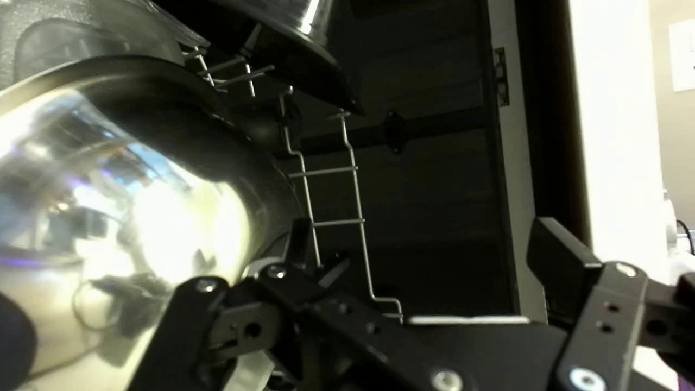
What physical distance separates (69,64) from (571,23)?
11.14 inches

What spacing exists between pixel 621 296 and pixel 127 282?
0.20 meters

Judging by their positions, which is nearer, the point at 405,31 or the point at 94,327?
the point at 94,327

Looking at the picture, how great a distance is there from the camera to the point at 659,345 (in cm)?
11.6

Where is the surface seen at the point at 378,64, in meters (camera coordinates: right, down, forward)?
(0.026, -0.119, 0.360)

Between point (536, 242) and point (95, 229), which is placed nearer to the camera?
point (536, 242)

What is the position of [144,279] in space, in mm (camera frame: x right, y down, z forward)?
(-101, 41, 196)

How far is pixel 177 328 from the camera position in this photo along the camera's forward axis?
0.09 metres

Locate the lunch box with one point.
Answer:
[304,65]

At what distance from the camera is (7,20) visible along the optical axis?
19.4 cm

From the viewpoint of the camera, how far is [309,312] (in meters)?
0.09

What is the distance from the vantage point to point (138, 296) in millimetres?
193

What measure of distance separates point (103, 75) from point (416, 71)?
24.1cm

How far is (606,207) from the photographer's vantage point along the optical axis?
26.1 centimetres

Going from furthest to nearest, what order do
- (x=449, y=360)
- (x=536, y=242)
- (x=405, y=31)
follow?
1. (x=405, y=31)
2. (x=536, y=242)
3. (x=449, y=360)

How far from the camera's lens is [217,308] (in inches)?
3.90

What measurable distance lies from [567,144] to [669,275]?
10.7 centimetres

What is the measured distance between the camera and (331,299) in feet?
0.31
